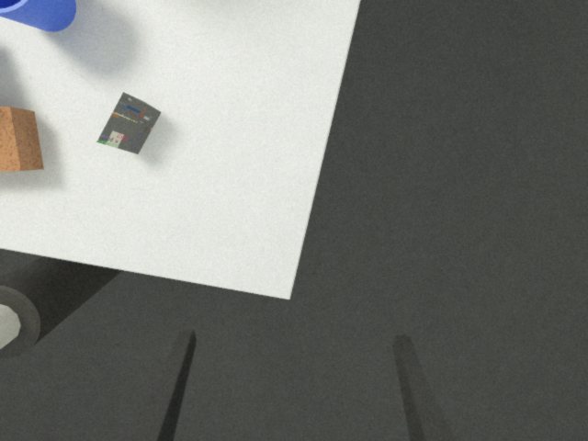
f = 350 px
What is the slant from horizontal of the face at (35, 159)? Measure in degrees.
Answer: 90 deg
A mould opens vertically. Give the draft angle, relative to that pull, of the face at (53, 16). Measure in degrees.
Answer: 8 deg
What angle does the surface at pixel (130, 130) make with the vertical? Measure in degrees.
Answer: 21 deg
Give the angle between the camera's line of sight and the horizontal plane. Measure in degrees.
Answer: 78 deg
